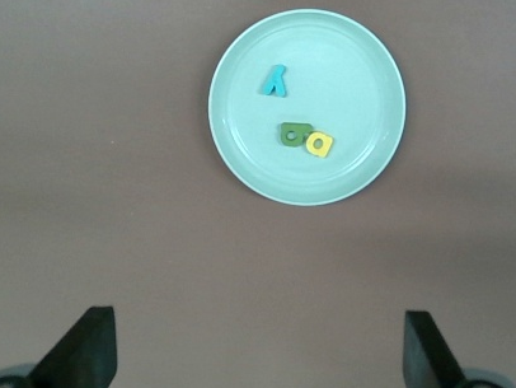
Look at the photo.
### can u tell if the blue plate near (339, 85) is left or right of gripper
Right

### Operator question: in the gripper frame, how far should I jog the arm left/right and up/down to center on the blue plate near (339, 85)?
Right 5.9 centimetres, then up 7.7 centimetres

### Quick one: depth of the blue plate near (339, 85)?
Approximately 50.9 centimetres

